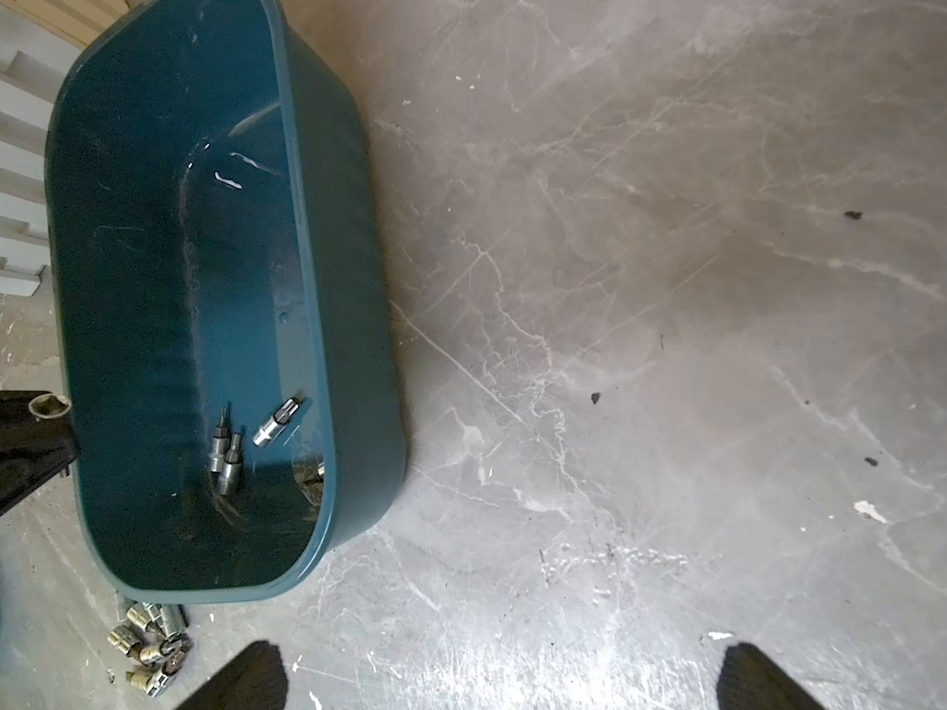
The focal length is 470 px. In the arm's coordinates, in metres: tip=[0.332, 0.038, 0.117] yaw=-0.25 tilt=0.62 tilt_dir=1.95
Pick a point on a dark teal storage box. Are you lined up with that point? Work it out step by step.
Dark teal storage box: at (217, 254)
Going straight down, the gripper lands at: (598, 534)
Offset right in the image ≈ -0.225 m
Offset up in the image ≈ 0.137 m
Image right, in the arm's axes = (cos(yaw), sin(yaw)) = (cos(-0.25), sin(-0.25)) = (0.969, -0.247)
Image up, in the arm's axes = (-sin(yaw), cos(yaw)) = (0.247, 0.969)
Move = offset right * image right + offset up * image up = -0.225 * (0.969, -0.247) + 0.137 * (0.247, 0.969) = (-0.184, 0.188) m
Target = tip + move = (0.332, 0.038) + (-0.184, 0.188) = (0.148, 0.226) m
Length of the move = sqrt((-0.184)^2 + 0.188^2) = 0.263 m
Lined up (within 0.02 m)? 0.263 >= 0.02, so no
